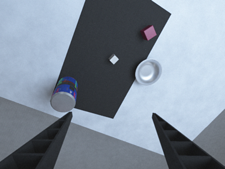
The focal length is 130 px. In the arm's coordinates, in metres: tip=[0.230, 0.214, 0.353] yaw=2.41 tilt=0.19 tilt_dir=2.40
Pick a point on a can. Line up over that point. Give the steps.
Can: pixel (64, 95)
Going straight down, the gripper lands at: (95, 58)
Error right in the image ~ -0.093 m
Error up in the image ~ -0.067 m
Image right, in the arm's axes = (cos(yaw), sin(yaw)) = (cos(2.41), sin(2.41)) = (-0.744, 0.668)
Image up, in the arm's axes = (-sin(yaw), cos(yaw)) = (-0.668, -0.744)
Move = error right * image right + error up * image up = -0.093 * (-0.744, 0.668) + (-0.067) * (-0.668, -0.744) = (0.114, -0.012) m
Goal = tip + move = (0.230, 0.214) + (0.114, -0.012) = (0.344, 0.202) m
Length of the move = sqrt(0.114**2 + (-0.012)**2) = 0.115 m
Lined up before the move (within 0.02 m)? 0.115 >= 0.02, so no
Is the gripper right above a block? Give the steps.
Block: pixel (113, 59)
Going straight down, the gripper lands at: (95, 58)
Error right in the image ~ 0.057 m
Error up in the image ~ 0.001 m
Image right, in the arm's axes = (cos(yaw), sin(yaw)) = (cos(2.41), sin(2.41)) = (-0.744, 0.668)
Image up, in the arm's axes = (-sin(yaw), cos(yaw)) = (-0.668, -0.744)
Move = error right * image right + error up * image up = 0.057 * (-0.744, 0.668) + 0.001 * (-0.668, -0.744) = (-0.043, 0.037) m
Goal = tip + move = (0.230, 0.214) + (-0.043, 0.037) = (0.187, 0.251) m
Length of the move = sqrt((-0.043)**2 + 0.037**2) = 0.057 m
Lined up (within 0.02 m)? 0.057 >= 0.02, so no
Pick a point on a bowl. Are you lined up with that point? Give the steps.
Bowl: pixel (148, 71)
Going straight down, the gripper lands at: (95, 58)
Error right in the image ~ 0.197 m
Error up in the image ~ -0.058 m
Image right, in the arm's axes = (cos(yaw), sin(yaw)) = (cos(2.41), sin(2.41)) = (-0.744, 0.668)
Image up, in the arm's axes = (-sin(yaw), cos(yaw)) = (-0.668, -0.744)
Move = error right * image right + error up * image up = 0.197 * (-0.744, 0.668) + (-0.058) * (-0.668, -0.744) = (-0.108, 0.175) m
Goal = tip + move = (0.230, 0.214) + (-0.108, 0.175) = (0.122, 0.389) m
Length of the move = sqrt((-0.108)**2 + 0.175**2) = 0.206 m
Lined up (within 0.02 m)? 0.206 >= 0.02, so no
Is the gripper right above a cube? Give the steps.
Cube: pixel (148, 32)
Going straight down, the gripper lands at: (95, 58)
Error right in the image ~ 0.164 m
Error up in the image ~ 0.082 m
Image right, in the arm's axes = (cos(yaw), sin(yaw)) = (cos(2.41), sin(2.41)) = (-0.744, 0.668)
Image up, in the arm's axes = (-sin(yaw), cos(yaw)) = (-0.668, -0.744)
Move = error right * image right + error up * image up = 0.164 * (-0.744, 0.668) + 0.082 * (-0.668, -0.744) = (-0.177, 0.049) m
Goal = tip + move = (0.230, 0.214) + (-0.177, 0.049) = (0.053, 0.263) m
Length of the move = sqrt((-0.177)**2 + 0.049**2) = 0.184 m
Lined up (within 0.02 m)? 0.184 >= 0.02, so no
